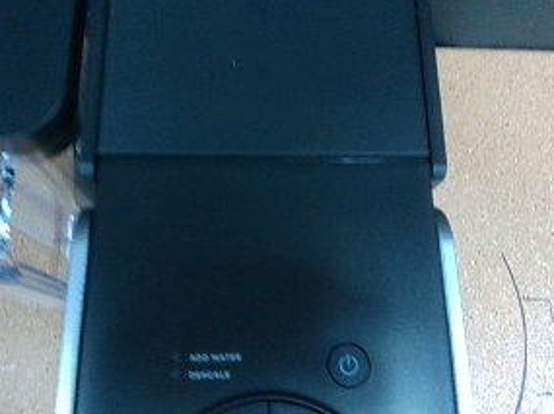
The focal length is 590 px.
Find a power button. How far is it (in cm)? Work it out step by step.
Pixel: (346, 364)
Opposite edges: (334, 379), (362, 352)
Apparent span = √((362 - 334)² + (379 - 352)²) = 39 px
True span ≈ 1.1 cm
Depth = focal length · true span / apparent span = 590 · 1.1 / 39 = 16.6 cm
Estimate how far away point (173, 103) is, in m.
0.20
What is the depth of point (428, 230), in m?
0.19
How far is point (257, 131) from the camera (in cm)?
19.6
